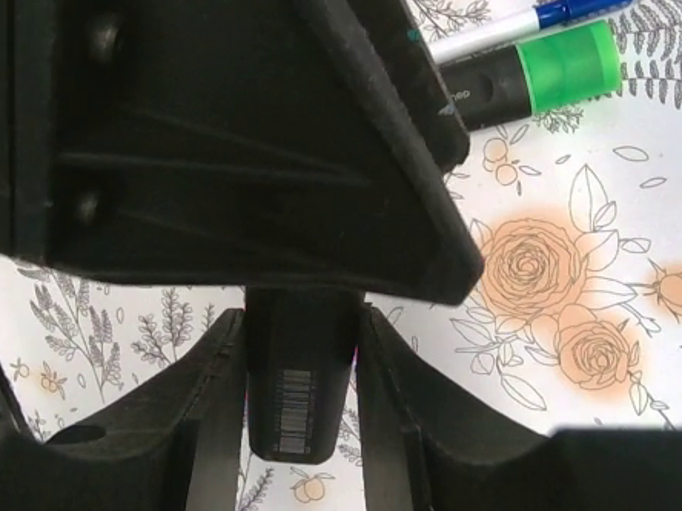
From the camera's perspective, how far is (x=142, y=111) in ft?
0.302

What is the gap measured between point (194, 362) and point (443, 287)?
0.159ft

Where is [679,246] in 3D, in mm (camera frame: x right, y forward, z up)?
(126, 231, 4)

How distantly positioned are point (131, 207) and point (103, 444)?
0.156ft

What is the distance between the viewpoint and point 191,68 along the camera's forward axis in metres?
0.087

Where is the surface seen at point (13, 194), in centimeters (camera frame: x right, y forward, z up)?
(-4.8, 8.6, 0.9)

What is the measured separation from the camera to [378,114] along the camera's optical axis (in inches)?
3.60

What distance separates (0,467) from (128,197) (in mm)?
75

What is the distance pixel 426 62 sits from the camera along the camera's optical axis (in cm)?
13.9

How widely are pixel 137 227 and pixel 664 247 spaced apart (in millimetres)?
202

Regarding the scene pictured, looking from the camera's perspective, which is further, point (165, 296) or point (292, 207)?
point (165, 296)

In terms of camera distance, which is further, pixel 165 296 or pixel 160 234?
pixel 165 296

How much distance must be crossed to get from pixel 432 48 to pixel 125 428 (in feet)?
0.660

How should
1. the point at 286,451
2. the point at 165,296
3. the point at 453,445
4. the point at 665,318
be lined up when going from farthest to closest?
the point at 165,296, the point at 665,318, the point at 286,451, the point at 453,445

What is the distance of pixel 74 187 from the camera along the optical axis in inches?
3.61

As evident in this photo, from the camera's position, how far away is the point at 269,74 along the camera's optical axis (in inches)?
3.47

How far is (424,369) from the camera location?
102mm

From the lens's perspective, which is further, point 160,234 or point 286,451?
point 286,451

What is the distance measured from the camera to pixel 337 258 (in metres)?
0.112

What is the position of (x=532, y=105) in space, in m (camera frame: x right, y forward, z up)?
(0.070, 0.224, 0.055)

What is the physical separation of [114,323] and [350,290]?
0.185 meters

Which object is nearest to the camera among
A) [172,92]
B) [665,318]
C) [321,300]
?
[172,92]

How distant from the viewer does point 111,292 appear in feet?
0.880
